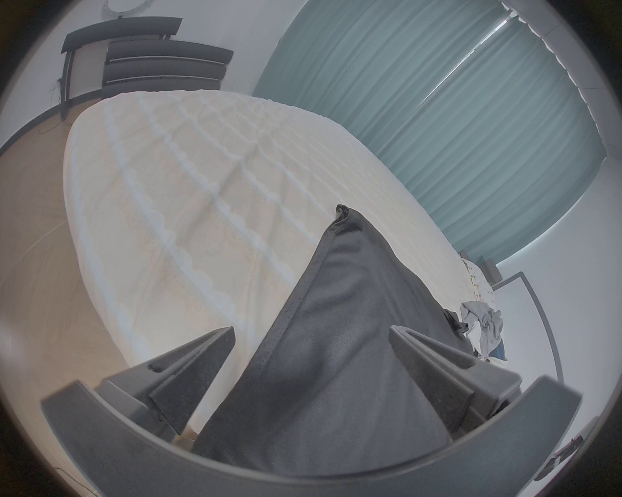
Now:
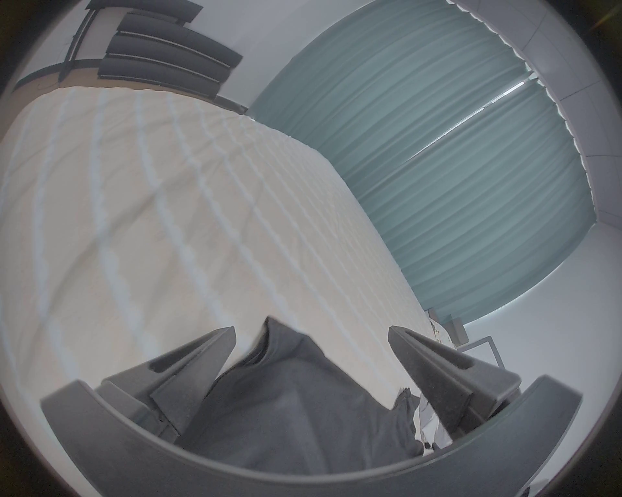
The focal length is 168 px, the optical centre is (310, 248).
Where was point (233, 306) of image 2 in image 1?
[320, 201]
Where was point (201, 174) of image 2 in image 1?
[272, 138]
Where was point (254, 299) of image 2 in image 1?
[329, 200]
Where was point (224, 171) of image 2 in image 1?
[283, 136]
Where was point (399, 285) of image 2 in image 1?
[427, 223]
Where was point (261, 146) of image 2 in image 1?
[292, 119]
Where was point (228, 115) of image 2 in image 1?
[261, 101]
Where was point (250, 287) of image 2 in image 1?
[325, 194]
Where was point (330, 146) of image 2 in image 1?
[339, 112]
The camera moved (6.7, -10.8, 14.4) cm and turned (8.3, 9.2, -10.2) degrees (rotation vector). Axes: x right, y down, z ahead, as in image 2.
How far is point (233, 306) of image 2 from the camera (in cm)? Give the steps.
In image 1: (320, 201)
Lens distortion: too large to triangulate
Estimated depth ≈ 17.3 cm
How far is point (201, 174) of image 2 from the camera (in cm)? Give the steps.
In image 1: (272, 138)
Lens distortion: too large to triangulate
Estimated depth ≈ 22.2 cm
